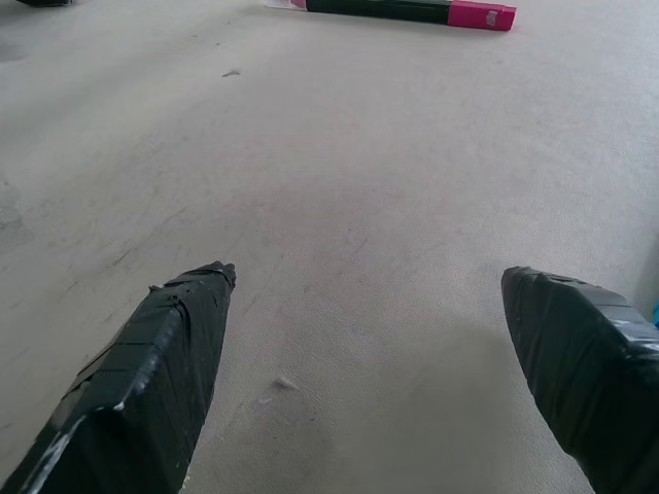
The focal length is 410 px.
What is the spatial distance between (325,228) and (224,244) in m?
0.03

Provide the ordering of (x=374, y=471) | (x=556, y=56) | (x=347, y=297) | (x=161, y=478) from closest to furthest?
(x=161, y=478)
(x=374, y=471)
(x=347, y=297)
(x=556, y=56)

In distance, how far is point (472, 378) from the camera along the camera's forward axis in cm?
9.6

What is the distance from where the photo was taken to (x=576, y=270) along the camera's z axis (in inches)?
4.65

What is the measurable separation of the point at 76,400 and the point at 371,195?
111mm

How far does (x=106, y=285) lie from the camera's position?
0.413ft

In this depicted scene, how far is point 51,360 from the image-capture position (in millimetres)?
109

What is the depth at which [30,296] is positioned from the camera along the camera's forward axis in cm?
12.5

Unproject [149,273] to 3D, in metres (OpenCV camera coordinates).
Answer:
(-0.055, 0.008, 0.129)

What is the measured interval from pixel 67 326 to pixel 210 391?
61 millimetres

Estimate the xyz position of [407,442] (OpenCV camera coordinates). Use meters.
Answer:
(0.018, 0.043, 0.088)

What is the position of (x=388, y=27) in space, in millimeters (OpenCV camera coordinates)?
(37, -125, 230)

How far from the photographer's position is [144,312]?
0.07m

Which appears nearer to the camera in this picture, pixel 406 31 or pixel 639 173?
pixel 639 173

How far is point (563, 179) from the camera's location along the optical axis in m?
0.14

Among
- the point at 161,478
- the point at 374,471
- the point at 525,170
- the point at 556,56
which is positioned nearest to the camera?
the point at 161,478

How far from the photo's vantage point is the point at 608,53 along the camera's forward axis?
0.20 m

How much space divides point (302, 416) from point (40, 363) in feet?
0.24

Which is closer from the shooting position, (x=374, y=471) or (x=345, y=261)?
(x=374, y=471)

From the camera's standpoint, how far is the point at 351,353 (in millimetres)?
104

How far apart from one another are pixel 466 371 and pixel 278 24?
0.23 m

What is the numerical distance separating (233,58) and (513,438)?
0.21 meters

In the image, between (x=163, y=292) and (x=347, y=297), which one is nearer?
(x=163, y=292)
